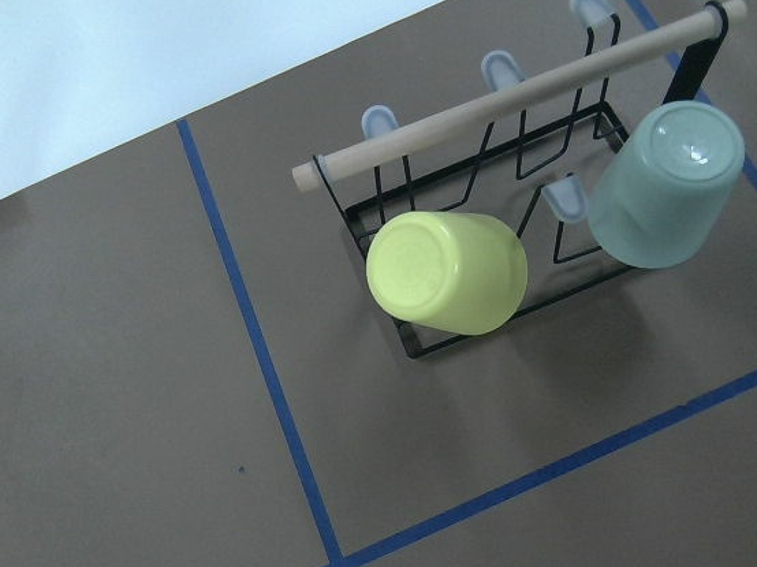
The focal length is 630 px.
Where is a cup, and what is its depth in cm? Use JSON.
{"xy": [446, 271], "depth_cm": 32.6}
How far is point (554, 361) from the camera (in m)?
0.469
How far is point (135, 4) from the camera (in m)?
0.740
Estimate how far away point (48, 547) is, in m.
0.474
